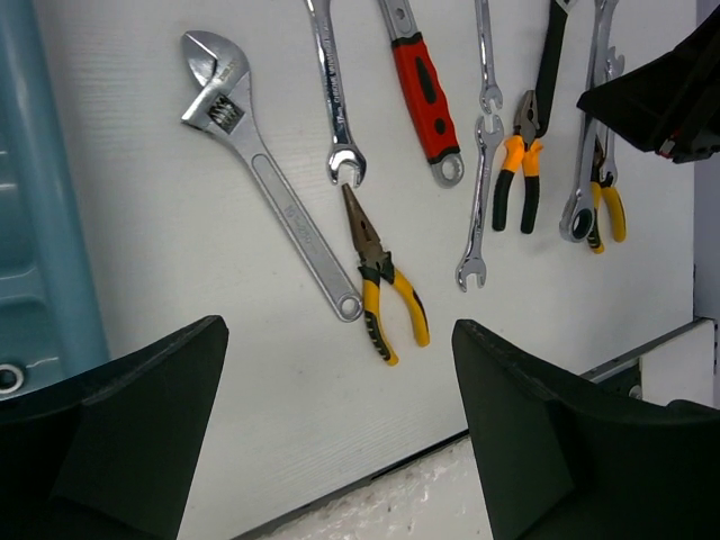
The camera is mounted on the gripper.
Operator: Seen from the camera, which is farther off, the red wrench seen at (425,84) or point (181,55)? Tell me briefly.
Robot: The red wrench seen at (425,84).
Operator: Depth check: which is nearer the camera, point (113,324) or point (95,349)? Tell me briefly.
Robot: That would be point (95,349).
Operator: Camera-to-adjustable wrench seen at (270,186) range in millimetres? No need to be exact. Tell me briefly.
Robot: Roughly 329 millimetres.
Operator: From the camera, how far is point (104,257) in millimetres? No need to be exact. Tell me briefly.
Robot: That's 291 millimetres.
